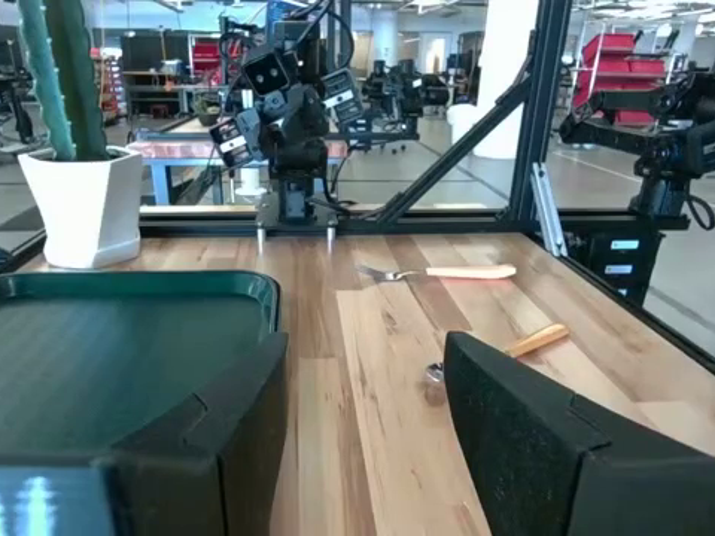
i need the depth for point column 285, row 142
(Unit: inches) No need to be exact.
26 in
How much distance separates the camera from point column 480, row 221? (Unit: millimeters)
801 mm
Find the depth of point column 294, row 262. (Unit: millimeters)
656 mm
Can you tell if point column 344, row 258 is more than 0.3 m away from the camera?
Yes
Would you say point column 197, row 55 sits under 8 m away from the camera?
Yes
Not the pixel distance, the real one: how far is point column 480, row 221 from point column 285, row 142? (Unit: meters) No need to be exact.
0.34 m
